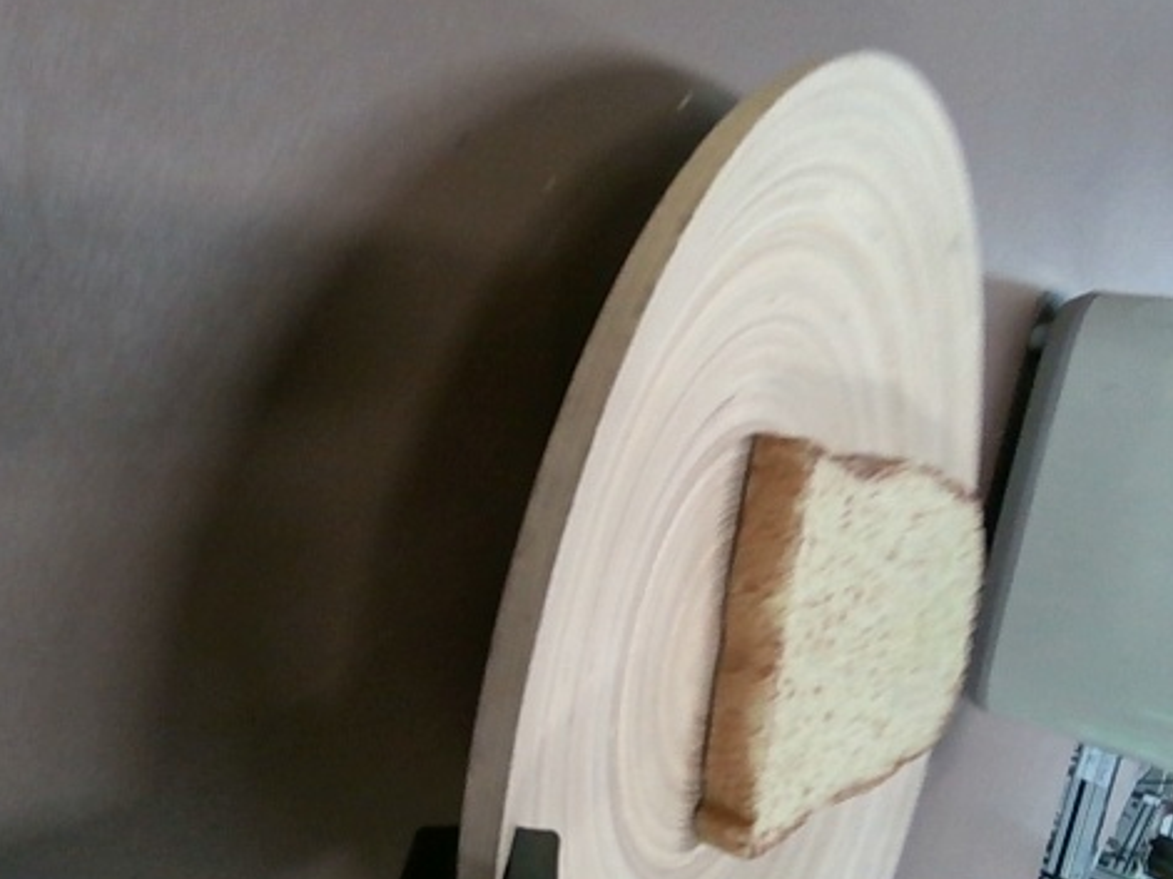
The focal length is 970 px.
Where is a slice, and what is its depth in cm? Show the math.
Position in the image: (860, 549)
Edges: (817, 807), (873, 460)
Size in the image = √((873 - 817)² + (807 - 460)²) = 351 px
Physical size ≈ 10.3 cm
Distance = focal length · physical size / size in the image = 970 · 10.3 / 351 = 28.5 cm
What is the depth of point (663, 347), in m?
0.191
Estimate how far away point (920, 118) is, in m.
0.232
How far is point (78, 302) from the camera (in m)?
0.132
